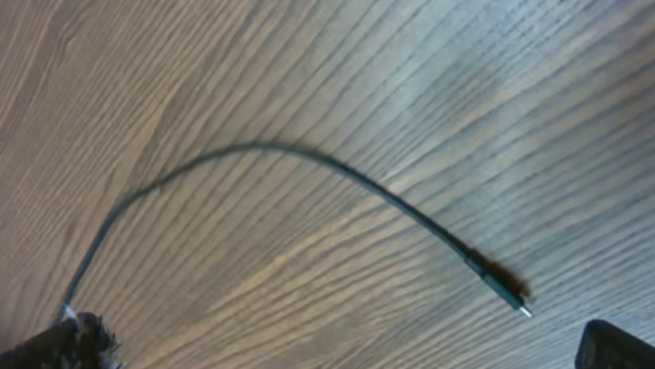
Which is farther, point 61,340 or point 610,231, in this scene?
point 610,231

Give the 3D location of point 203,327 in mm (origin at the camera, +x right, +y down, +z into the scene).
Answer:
(-89, 104, 351)

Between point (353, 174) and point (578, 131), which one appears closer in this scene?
point (578, 131)

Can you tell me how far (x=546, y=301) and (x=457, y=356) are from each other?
62mm

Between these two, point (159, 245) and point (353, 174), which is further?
point (159, 245)

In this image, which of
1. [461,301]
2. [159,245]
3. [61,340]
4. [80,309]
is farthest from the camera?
[80,309]

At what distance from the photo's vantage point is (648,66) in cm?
18.4

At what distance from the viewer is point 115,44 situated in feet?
1.000

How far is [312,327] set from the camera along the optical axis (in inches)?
12.03

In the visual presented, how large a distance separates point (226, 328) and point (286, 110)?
17.0 centimetres

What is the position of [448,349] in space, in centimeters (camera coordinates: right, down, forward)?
(6.9, 9.3, 26.6)

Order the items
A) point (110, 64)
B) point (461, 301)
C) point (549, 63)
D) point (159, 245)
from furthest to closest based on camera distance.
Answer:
point (159, 245) > point (110, 64) > point (461, 301) > point (549, 63)

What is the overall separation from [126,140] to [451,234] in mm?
224

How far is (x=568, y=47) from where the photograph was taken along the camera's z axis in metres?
0.194

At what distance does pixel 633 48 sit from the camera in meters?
0.184

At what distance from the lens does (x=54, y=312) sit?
1.419 feet

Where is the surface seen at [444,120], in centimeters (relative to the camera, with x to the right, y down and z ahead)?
(5.7, -3.1, 22.8)

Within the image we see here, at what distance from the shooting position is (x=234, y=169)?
0.964ft

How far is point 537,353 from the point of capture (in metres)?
0.244

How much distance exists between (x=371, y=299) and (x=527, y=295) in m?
0.087

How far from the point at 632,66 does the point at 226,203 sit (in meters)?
0.231

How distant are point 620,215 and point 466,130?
0.257ft

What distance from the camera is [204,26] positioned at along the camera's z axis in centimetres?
27.1
